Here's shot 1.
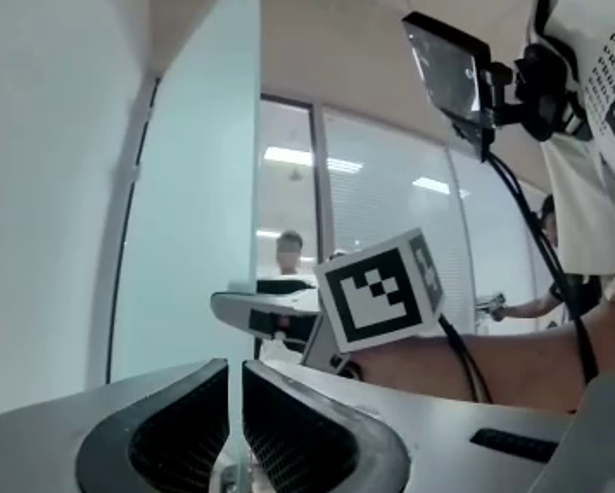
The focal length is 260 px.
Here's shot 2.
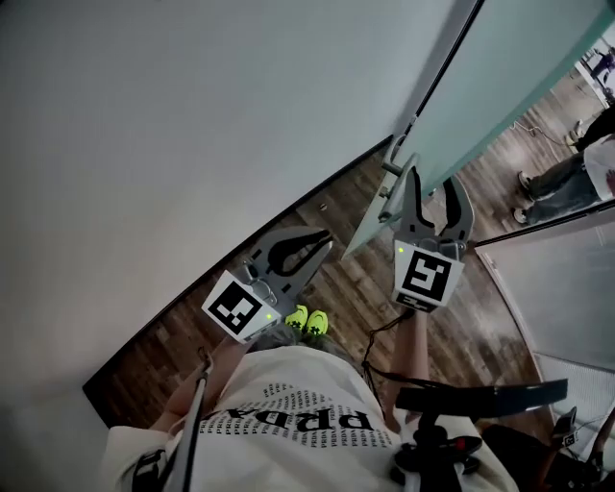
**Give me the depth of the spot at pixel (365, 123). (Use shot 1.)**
~5.7ft

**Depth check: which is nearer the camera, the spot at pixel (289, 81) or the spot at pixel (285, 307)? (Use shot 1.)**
the spot at pixel (285, 307)

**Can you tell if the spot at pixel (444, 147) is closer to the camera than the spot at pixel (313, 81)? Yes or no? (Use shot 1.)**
no

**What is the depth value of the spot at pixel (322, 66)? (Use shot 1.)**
~5.1ft

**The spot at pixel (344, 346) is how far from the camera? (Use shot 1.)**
~0.6ft

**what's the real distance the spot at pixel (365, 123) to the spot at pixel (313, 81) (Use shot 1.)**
~1.5ft

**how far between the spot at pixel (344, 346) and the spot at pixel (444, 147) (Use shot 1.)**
~7.8ft

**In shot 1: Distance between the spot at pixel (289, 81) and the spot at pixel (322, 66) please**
~1.0ft

